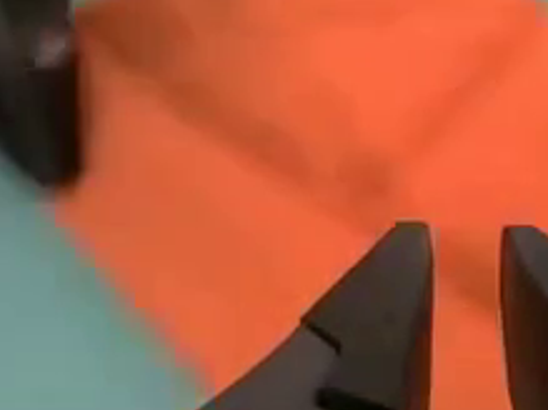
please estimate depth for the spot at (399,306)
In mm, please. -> About 80 mm from the camera.
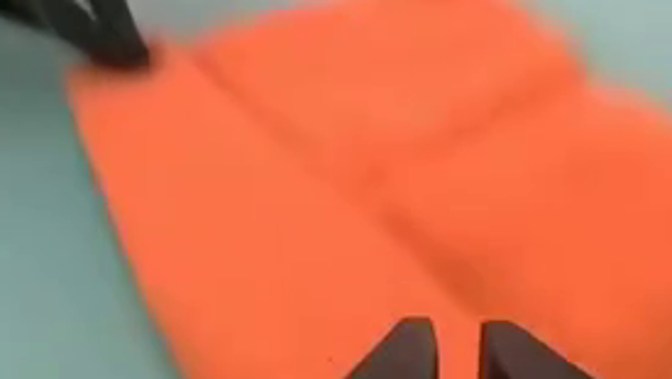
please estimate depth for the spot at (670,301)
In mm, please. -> About 179 mm from the camera.
